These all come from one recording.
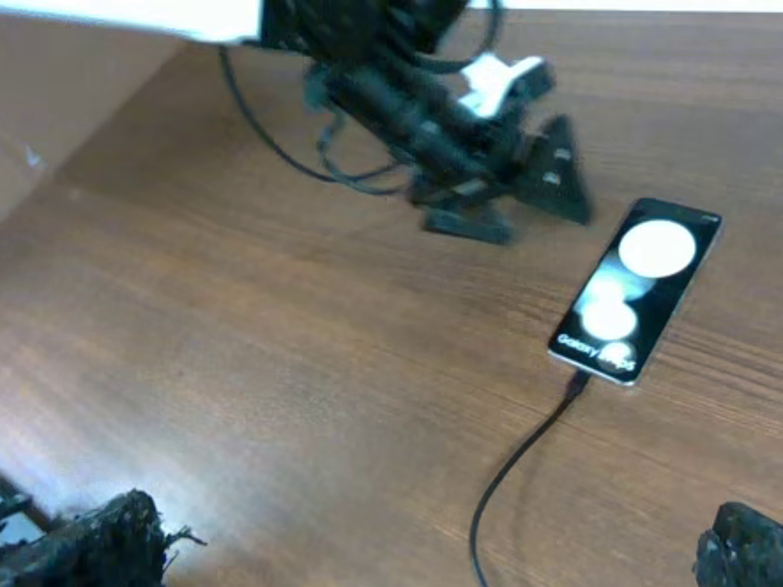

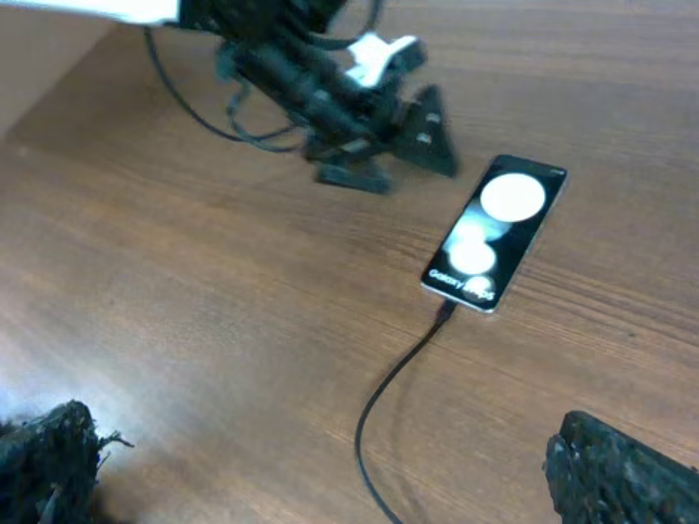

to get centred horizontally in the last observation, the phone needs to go left.
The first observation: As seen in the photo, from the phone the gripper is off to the left.
